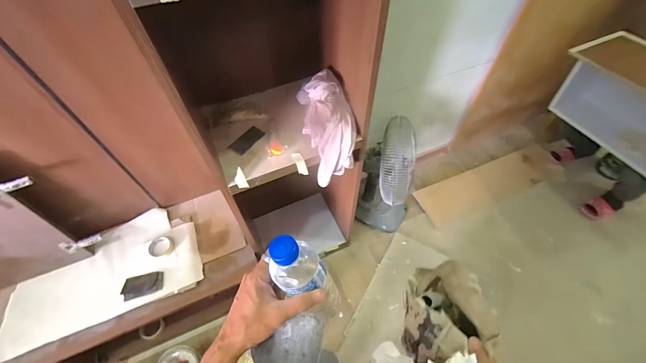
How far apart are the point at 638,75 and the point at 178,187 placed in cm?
191.9

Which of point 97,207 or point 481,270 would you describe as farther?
point 481,270

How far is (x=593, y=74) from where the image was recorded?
131.7cm

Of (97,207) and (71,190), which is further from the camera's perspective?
(97,207)

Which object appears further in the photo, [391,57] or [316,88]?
[391,57]

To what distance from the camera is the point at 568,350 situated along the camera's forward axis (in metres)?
1.26

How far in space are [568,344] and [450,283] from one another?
1.19 metres

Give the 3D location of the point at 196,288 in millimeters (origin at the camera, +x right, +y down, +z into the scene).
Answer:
(-440, 373, 1008)

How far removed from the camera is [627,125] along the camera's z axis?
1.31 meters

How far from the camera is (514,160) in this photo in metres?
1.71

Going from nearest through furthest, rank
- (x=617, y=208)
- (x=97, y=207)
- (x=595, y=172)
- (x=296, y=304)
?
1. (x=296, y=304)
2. (x=97, y=207)
3. (x=617, y=208)
4. (x=595, y=172)

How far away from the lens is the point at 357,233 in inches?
62.94

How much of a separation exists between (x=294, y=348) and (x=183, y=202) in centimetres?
101.6

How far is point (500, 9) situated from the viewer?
3.918 ft

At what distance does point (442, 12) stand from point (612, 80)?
808 mm

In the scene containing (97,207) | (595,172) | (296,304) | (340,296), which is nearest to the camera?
(296,304)

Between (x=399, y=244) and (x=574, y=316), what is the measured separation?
831 mm

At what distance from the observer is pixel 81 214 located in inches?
40.48

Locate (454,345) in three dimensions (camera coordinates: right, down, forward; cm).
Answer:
(18.1, 22.6, 39.7)

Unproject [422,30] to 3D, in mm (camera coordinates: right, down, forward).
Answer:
(443, -670, 1284)

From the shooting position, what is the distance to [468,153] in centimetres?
178.0

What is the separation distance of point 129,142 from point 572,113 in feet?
6.57

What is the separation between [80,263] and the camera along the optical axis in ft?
3.42
